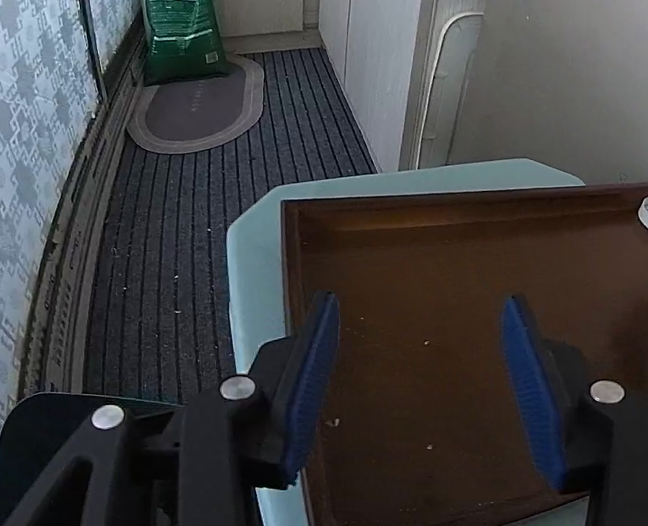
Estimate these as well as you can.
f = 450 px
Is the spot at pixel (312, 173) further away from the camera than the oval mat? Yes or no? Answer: no
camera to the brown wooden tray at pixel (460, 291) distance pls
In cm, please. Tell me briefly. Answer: 22.1 centimeters from the camera.
